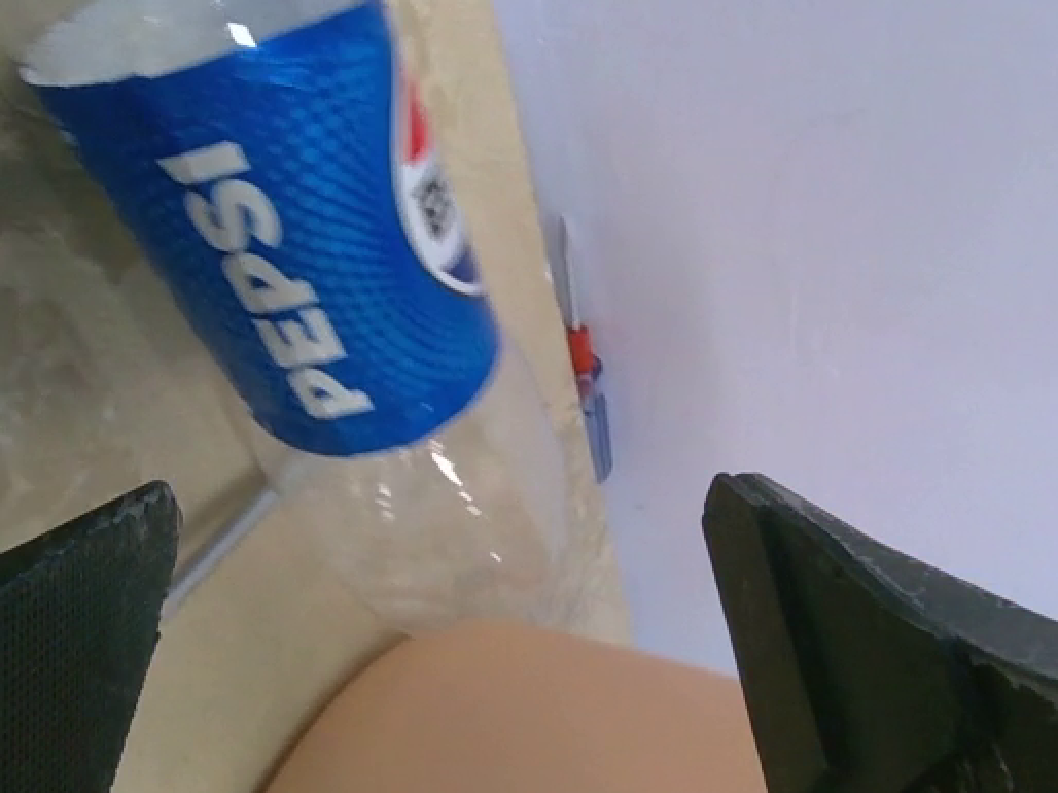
**Question:** Distance, the blue Pepsi label @ (256, 153) to the plastic bottle @ (219, 85)?
**Answer:** 1.0 centimeters

**Question:** What's the actual width across the blue Pepsi label?
(A) 2.4 centimeters
(B) 1.2 centimeters
(C) 9.5 centimeters
(D) 4.7 centimeters
**Answer:** D

**Question:** Depth estimate for the blue Pepsi label, please.
(A) 12.0 centimeters
(B) 1.2 centimeters
(C) 5.5 centimeters
(D) 2.5 centimeters
**Answer:** A

**Question:** Please report the distance between the lens and the plastic bottle.
(A) 11.4 centimeters
(B) 8.0 centimeters
(C) 5.6 centimeters
**Answer:** A

